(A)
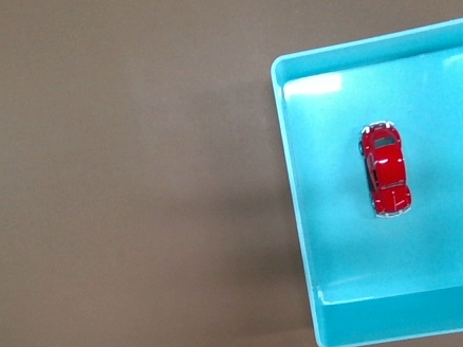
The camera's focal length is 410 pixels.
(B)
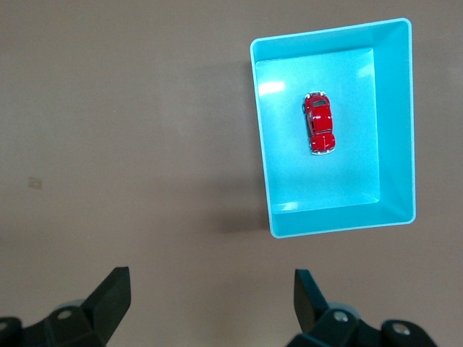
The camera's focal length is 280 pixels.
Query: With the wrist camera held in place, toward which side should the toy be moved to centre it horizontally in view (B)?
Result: left
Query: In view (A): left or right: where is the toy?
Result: right
